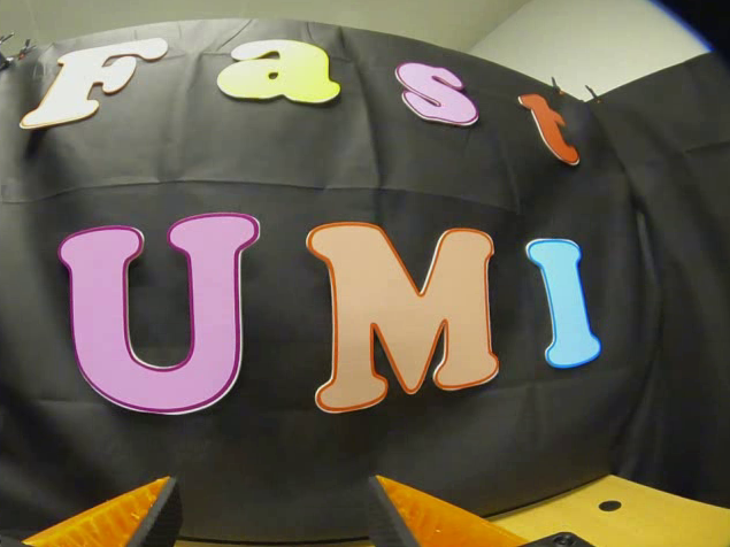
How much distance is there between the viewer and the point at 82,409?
0.403 meters

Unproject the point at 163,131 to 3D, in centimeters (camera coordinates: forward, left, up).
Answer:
(55.1, 34.0, 30.9)

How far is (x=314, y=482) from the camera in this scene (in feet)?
1.613

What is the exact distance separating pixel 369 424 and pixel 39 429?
1.818 ft

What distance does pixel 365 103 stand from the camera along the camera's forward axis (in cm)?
67.9

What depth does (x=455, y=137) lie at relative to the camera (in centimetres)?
71.4

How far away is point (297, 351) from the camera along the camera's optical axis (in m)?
0.518

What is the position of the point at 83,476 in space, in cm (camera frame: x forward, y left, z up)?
(38.2, 44.7, -37.6)

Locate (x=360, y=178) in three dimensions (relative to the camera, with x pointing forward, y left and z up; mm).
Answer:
(620, 2, 186)

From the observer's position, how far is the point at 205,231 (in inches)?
19.04

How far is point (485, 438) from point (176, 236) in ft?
1.970

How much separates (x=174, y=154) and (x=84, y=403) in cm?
49.9

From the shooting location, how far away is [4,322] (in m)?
0.378

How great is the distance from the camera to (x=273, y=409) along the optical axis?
492mm

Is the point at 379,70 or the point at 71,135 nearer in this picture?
the point at 71,135

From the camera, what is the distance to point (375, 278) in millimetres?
564

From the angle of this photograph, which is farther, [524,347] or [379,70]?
[379,70]

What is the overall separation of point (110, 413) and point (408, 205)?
0.623 m

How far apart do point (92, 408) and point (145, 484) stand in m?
0.168

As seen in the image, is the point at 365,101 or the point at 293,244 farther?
the point at 365,101

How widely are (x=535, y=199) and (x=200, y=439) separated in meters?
0.815
